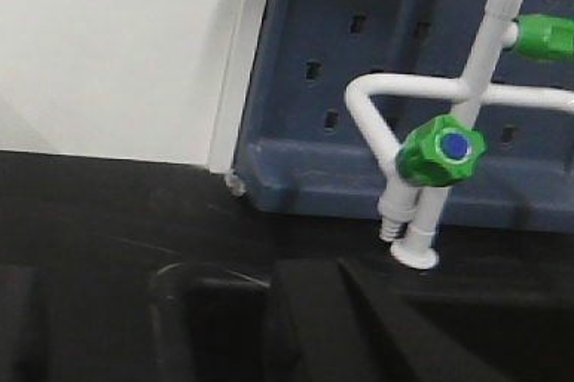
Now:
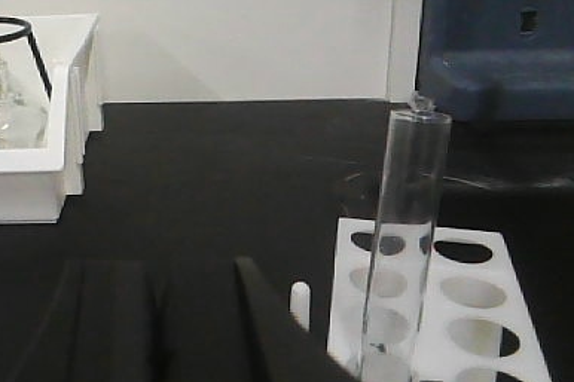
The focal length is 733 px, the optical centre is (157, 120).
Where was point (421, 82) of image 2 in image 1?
[238, 160]
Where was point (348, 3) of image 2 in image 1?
[184, 82]
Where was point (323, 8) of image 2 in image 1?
[161, 83]
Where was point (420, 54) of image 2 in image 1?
[240, 134]
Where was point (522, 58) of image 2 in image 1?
[322, 152]
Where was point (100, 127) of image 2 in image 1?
out of view
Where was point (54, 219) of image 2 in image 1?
out of view
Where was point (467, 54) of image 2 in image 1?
[278, 143]
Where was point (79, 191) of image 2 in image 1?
out of view
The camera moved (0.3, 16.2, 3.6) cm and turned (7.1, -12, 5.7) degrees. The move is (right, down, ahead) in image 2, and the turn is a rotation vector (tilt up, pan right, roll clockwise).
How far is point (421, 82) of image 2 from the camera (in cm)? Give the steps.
In image 1: (238, 160)
Lens distortion: small
Without the rotation = (238, 160) rotated by (-7.1, 12, -5.7) degrees = (410, 240)
Shift in y = 240 - 82 = 158 px
Pixels from centre = 240 - 120 = 120 px
Depth = (focal length · move down - pixels from centre · move ahead) / shift = (733 · 16.2 - 120 · 3.6) / 158 = (11874.6 - 432) / 158 = 11442.6 / 158 = 72.4 cm
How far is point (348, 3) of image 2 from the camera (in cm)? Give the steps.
In image 1: (184, 82)
Lens distortion: small
Without the rotation = (184, 82) rotated by (-7.1, 12, -5.7) degrees = (342, 163)
Shift in y = 163 - 3 = 160 px
Pixels from centre = 163 - 120 = 43 px
Depth = (focal length · move down - pixels from centre · move ahead) / shift = (733 · 16.2 - 43 · 3.6) / 160 = (11874.6 - 154.8) / 160 = 11719.8 / 160 = 73.2 cm
